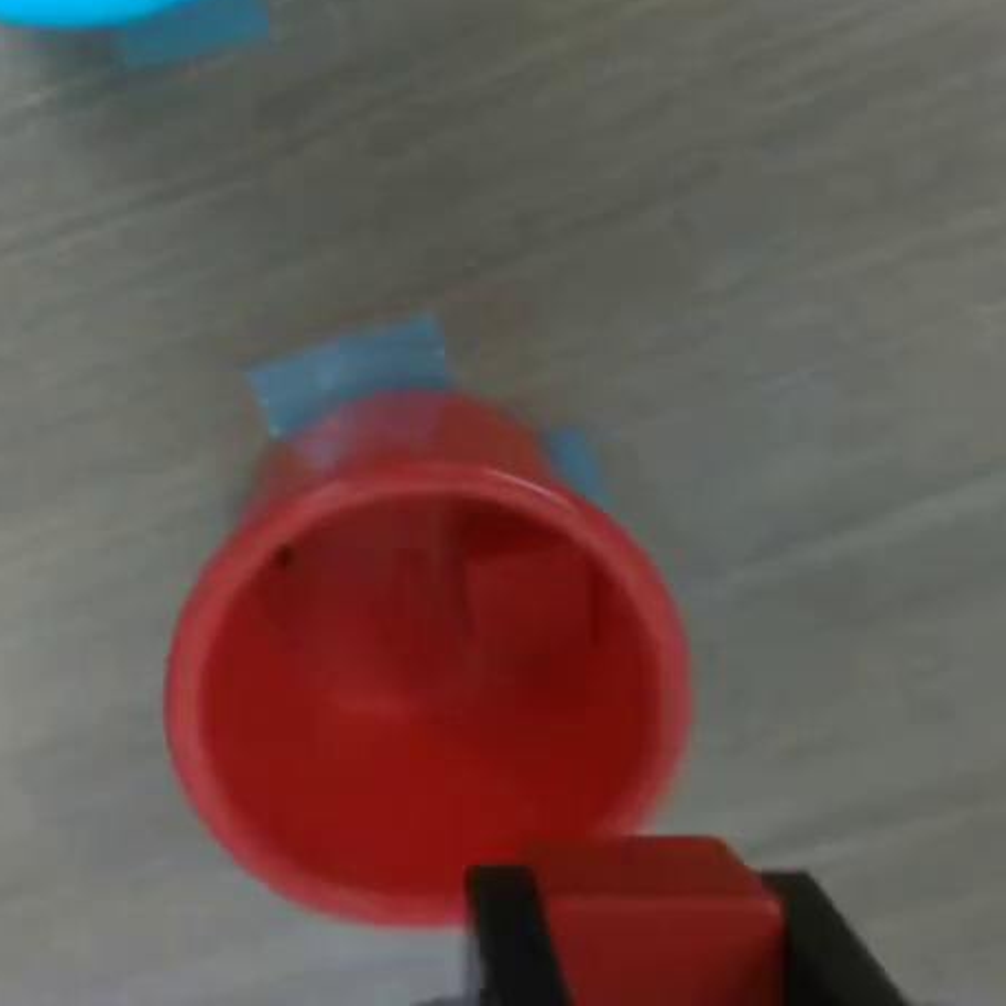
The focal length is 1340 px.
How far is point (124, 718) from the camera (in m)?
0.33
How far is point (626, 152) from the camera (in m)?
0.28
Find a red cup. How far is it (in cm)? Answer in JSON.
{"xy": [430, 654], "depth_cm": 31.1}
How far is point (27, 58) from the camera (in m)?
0.28
